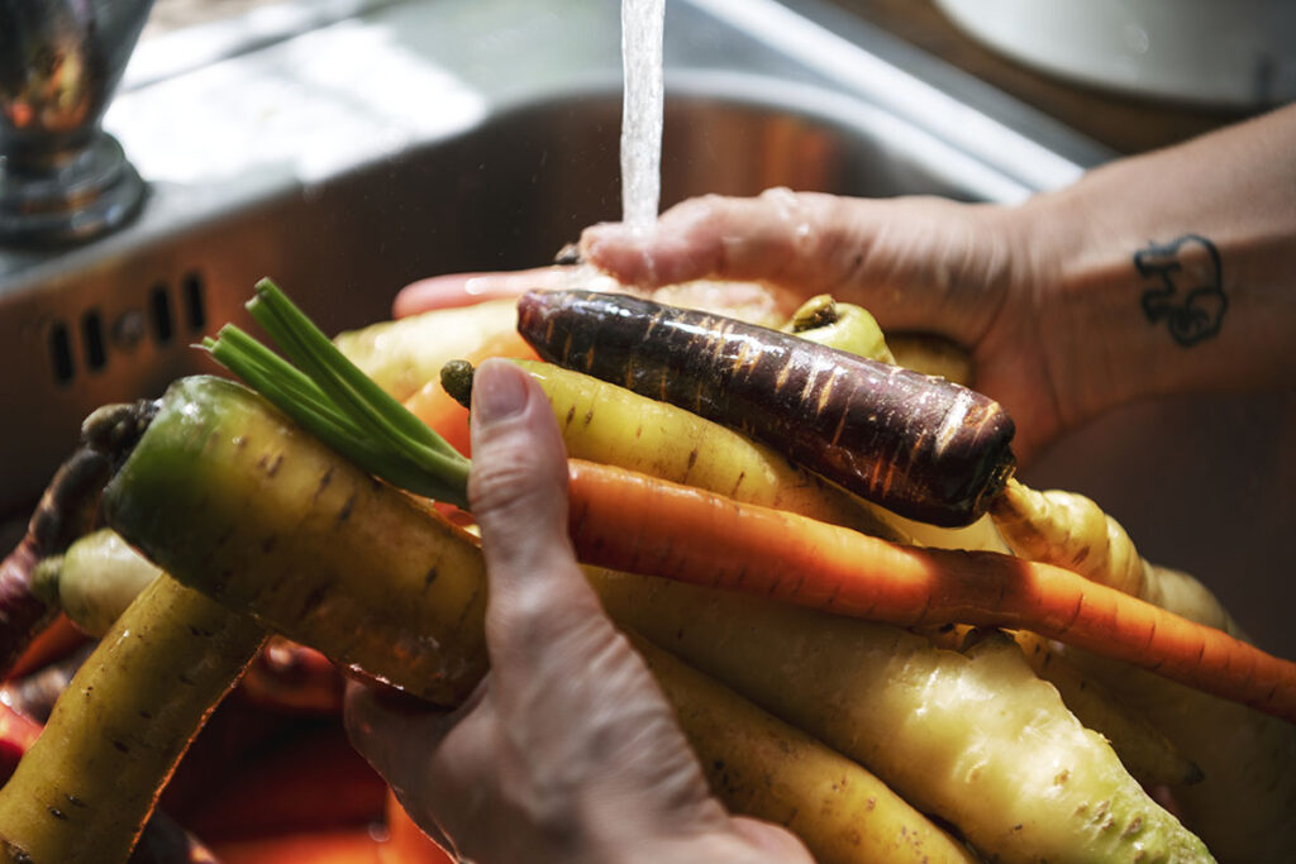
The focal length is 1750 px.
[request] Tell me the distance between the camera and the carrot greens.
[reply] 0.353 meters or so.
